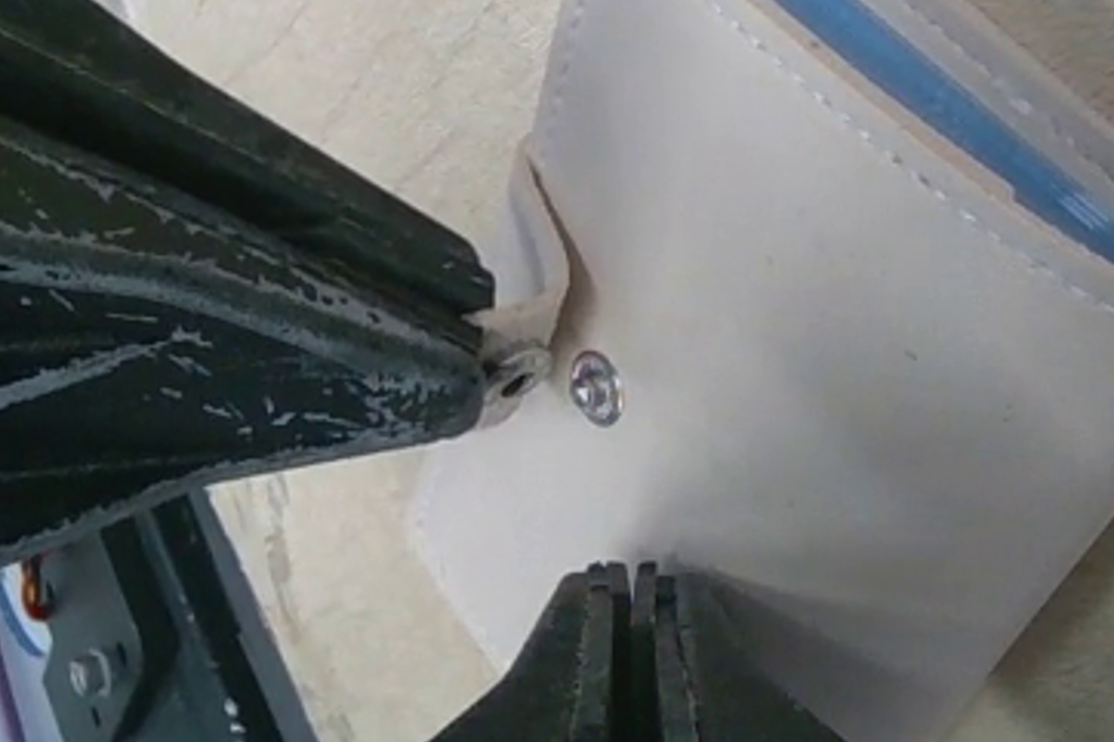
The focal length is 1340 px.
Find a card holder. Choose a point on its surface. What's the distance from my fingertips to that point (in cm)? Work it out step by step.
Where the fingertips would meet: pixel (636, 632), depth ≈ 14.6 cm
Card holder: pixel (900, 294), depth ≈ 12.4 cm
Forward = object depth - fingertip depth = 12.4 - 14.6 = -2.2 cm
Right of the fingertips ≈ 2.5 cm
Down from the fingertips ≈ -3.7 cm
Straight-line distance = sqrt(forward^2 + right^2 + down^2) = sqrt((-2.2)^2 + 2.5^2 + (-3.7)^2) = 5.0 cm
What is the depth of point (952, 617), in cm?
13.2
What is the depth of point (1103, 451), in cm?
11.6
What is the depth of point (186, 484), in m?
0.132
